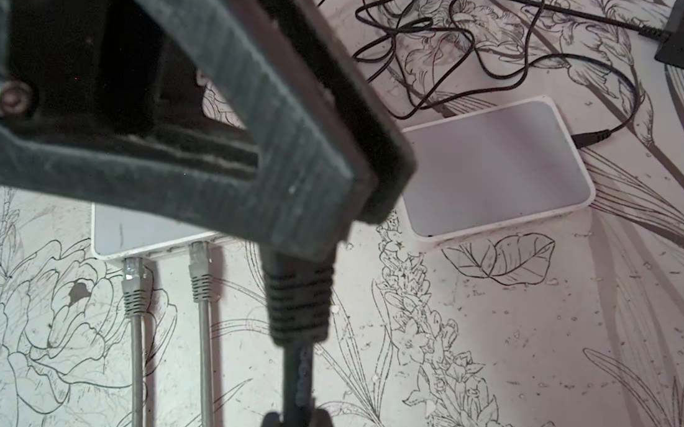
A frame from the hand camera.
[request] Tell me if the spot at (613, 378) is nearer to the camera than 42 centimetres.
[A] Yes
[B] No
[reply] [A] Yes
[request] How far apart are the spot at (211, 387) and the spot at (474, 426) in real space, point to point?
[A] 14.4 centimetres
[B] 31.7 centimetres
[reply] [A] 14.4 centimetres
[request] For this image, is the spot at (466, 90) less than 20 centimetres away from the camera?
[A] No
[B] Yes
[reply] [A] No
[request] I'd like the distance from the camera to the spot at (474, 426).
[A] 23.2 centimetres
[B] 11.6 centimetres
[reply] [A] 23.2 centimetres
